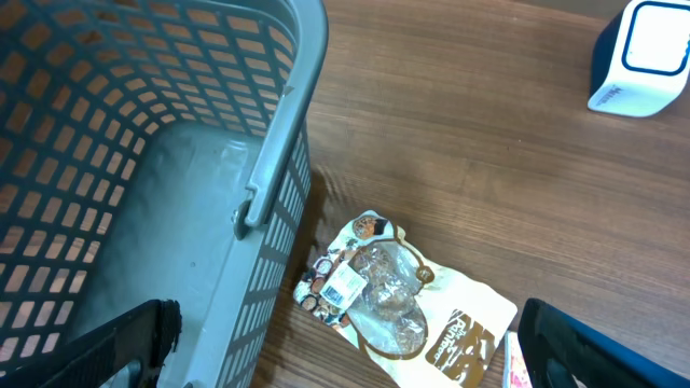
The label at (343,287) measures 1.6 inches across.
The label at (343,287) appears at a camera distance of 16.5 inches.
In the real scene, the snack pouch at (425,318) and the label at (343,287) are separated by 4.0 inches, point to point.
